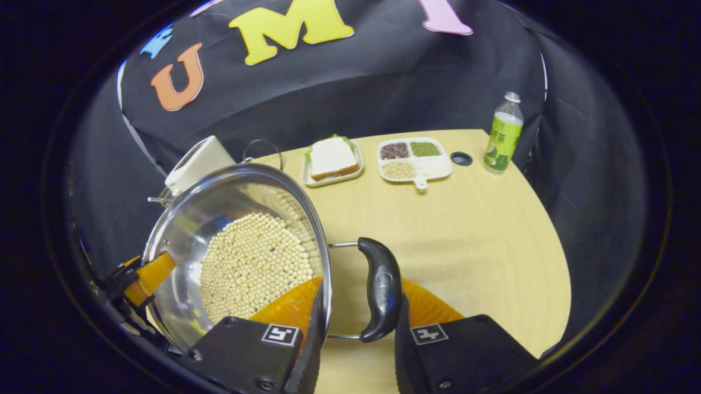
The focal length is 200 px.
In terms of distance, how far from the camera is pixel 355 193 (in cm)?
40.4

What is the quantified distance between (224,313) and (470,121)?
88.4 cm

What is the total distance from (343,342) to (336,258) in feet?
0.52

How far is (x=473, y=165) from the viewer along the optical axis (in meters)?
0.39

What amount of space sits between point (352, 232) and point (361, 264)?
0.07 meters

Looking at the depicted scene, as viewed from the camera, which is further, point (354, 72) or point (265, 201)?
point (354, 72)

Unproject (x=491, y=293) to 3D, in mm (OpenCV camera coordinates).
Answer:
(216, 166, 204)

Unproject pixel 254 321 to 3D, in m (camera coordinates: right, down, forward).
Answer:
(-0.045, 0.065, 0.064)

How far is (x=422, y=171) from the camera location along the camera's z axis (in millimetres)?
390

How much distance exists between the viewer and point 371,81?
50.4cm

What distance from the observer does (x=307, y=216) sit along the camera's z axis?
0.476ft

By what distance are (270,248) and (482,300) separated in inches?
12.20

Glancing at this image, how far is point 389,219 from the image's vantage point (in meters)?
0.34

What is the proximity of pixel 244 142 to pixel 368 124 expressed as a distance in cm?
46.2

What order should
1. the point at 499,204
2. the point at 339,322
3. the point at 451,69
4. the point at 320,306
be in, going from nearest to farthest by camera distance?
the point at 320,306, the point at 339,322, the point at 499,204, the point at 451,69

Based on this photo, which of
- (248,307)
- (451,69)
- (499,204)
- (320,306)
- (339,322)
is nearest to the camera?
(320,306)

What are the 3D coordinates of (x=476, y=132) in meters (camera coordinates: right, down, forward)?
(0.393, -0.235, 0.488)

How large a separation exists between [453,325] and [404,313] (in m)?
0.03

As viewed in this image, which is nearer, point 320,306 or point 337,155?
point 320,306

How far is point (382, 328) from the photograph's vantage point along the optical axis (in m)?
0.08

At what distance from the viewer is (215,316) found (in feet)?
0.49

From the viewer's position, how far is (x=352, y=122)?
2.022 ft
